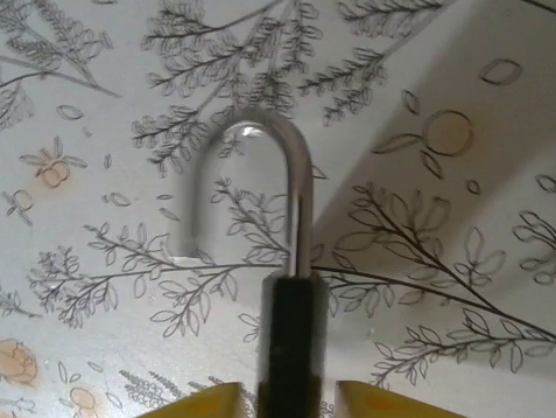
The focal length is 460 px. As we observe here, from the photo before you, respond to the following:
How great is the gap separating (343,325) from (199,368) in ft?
0.14

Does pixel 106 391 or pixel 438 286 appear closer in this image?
pixel 438 286

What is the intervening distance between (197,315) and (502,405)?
0.252 feet

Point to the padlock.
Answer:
[288, 353]

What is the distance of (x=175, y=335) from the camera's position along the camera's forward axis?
0.12 m

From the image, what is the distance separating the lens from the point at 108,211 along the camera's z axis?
11.7 cm

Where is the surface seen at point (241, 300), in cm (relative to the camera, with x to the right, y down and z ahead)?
(-0.9, 2.3, 11.3)

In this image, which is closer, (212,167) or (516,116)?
(516,116)

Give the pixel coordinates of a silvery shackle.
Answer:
[300,190]

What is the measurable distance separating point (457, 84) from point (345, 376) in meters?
0.07

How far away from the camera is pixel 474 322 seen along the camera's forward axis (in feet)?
0.32

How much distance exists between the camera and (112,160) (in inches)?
4.40

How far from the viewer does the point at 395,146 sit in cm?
9.2

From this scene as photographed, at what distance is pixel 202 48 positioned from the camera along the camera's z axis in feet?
0.32

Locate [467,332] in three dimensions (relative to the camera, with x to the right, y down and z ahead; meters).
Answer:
(0.042, 0.027, 0.099)

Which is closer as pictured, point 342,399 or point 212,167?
point 342,399

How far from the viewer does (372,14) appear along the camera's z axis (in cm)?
8.6

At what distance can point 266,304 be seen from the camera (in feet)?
0.29

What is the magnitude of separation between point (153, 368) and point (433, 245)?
0.278 feet
